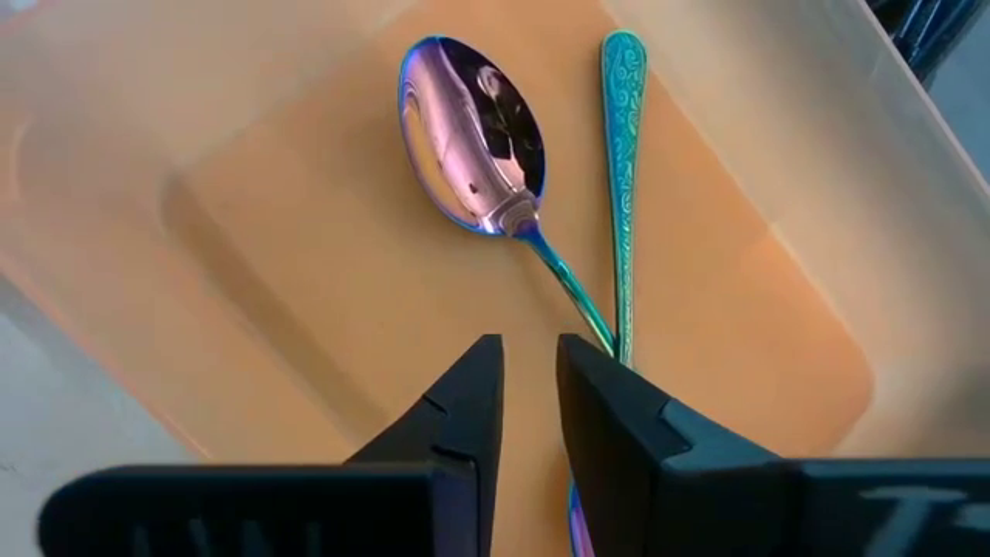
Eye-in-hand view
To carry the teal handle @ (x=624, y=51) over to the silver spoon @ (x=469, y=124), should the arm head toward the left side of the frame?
Yes

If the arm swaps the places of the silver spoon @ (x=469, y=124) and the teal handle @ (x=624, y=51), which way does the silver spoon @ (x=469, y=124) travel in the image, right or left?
Right

